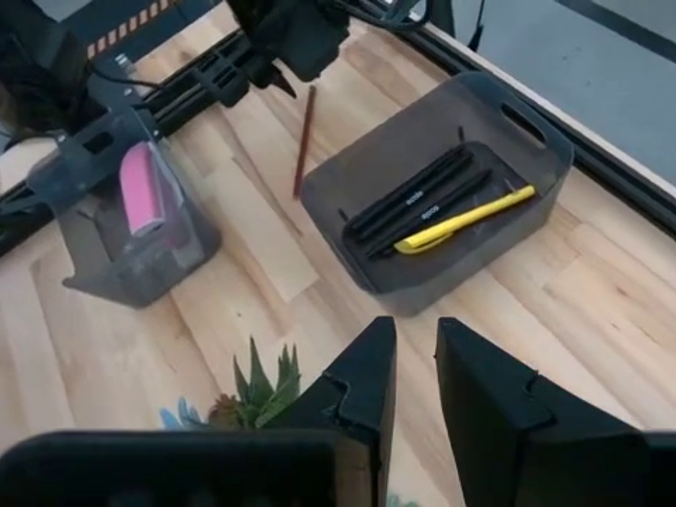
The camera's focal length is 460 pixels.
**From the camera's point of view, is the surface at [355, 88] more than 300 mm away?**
yes

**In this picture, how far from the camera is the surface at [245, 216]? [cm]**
Estimated at 50.9 cm.

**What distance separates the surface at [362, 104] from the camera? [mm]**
531 mm from the camera.

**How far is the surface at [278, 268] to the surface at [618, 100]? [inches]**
Roughly 55.0 in in a straight line.

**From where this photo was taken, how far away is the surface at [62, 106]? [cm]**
Its depth is about 50.8 cm.

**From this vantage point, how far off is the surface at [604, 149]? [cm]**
Estimated at 39.5 cm.

